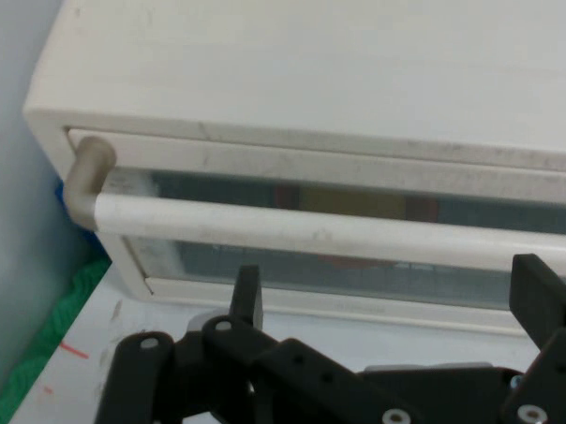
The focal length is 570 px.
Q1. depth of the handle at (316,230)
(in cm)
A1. The depth is 29 centimetres.

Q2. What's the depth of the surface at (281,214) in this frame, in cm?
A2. The surface at (281,214) sits about 30 centimetres away.

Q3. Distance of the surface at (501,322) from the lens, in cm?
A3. I'd say 53 centimetres.

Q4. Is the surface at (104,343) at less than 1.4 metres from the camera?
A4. yep

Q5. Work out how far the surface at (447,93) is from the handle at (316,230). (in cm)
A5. I'd say 11 centimetres.

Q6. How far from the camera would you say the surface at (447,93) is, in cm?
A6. The depth is 31 centimetres.

